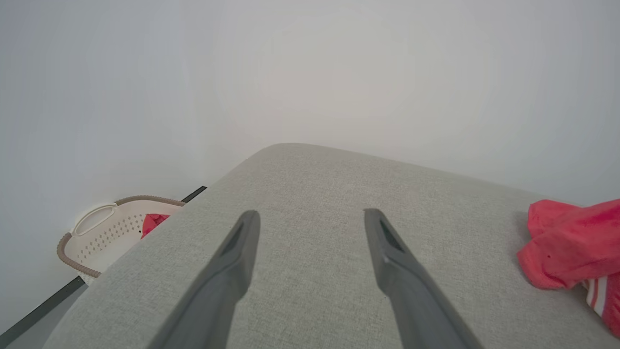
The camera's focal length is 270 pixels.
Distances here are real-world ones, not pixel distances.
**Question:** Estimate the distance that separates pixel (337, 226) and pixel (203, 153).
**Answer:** approx. 64.2 centimeters

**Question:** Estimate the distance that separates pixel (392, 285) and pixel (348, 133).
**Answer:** approx. 57.6 centimeters

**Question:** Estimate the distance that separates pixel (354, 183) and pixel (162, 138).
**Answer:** approx. 56.2 centimeters

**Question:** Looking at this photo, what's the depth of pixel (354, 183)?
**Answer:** approx. 37.5 centimeters

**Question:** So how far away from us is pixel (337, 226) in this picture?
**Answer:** approx. 30.5 centimeters

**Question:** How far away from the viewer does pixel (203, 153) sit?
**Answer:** approx. 82.1 centimeters

